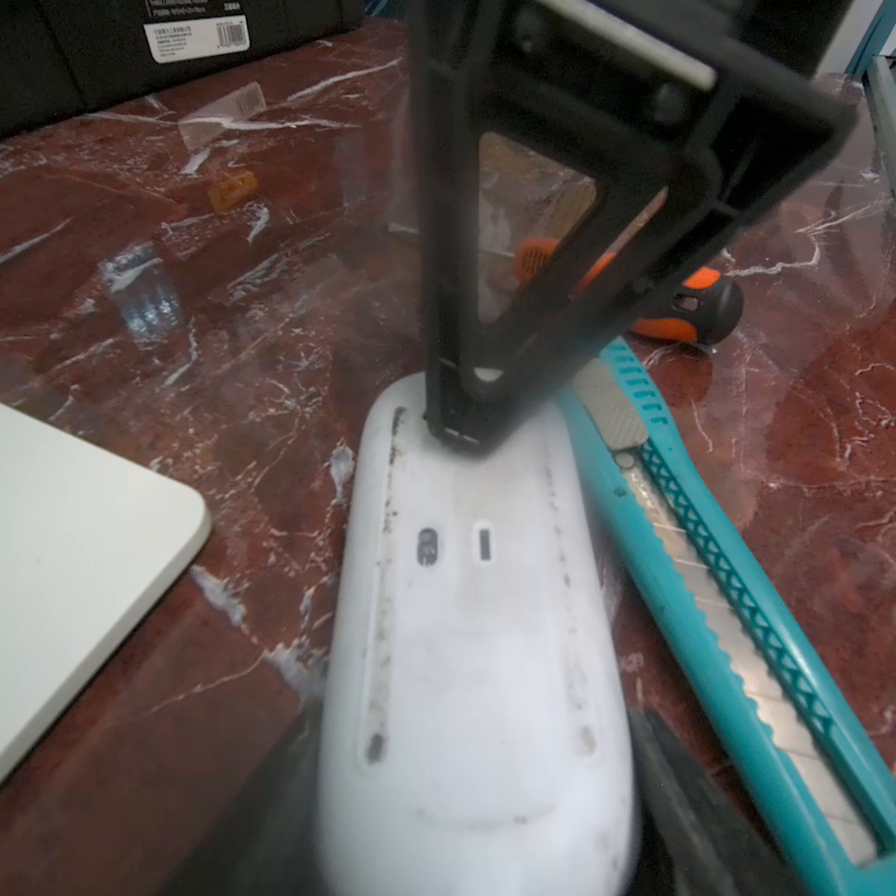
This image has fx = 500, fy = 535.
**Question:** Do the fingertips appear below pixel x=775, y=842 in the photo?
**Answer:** No.

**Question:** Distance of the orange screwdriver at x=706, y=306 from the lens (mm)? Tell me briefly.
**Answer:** Depth: 167 mm.

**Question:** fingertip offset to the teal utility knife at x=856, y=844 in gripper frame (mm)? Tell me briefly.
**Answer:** Travel 66 mm right, 9 mm down and 15 mm back.

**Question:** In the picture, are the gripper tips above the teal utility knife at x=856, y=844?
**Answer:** Yes.

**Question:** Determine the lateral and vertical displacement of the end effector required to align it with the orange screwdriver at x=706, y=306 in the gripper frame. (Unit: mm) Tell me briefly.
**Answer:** The move is 77 mm right and 51 mm up.

